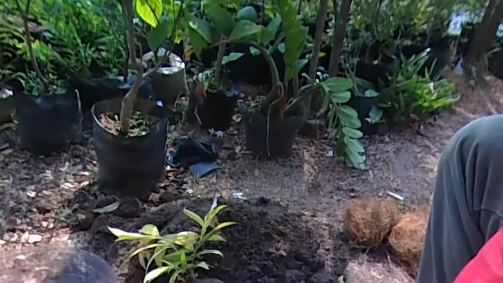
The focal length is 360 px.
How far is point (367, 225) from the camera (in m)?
0.76
